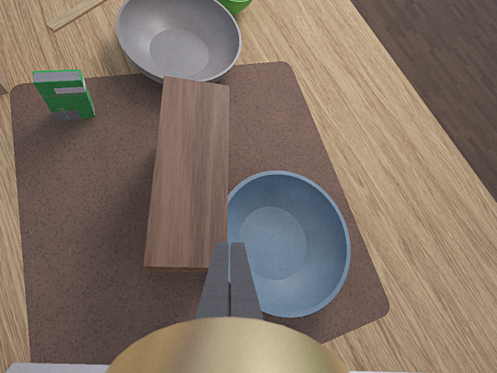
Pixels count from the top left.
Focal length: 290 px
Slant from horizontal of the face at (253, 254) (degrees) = 0
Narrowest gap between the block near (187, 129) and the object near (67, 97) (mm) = 90
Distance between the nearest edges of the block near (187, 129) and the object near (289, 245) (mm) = 6
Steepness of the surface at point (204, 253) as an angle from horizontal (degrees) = 0
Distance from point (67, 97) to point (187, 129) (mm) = 171
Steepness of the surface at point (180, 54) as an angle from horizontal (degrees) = 0
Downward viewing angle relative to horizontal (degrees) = 65
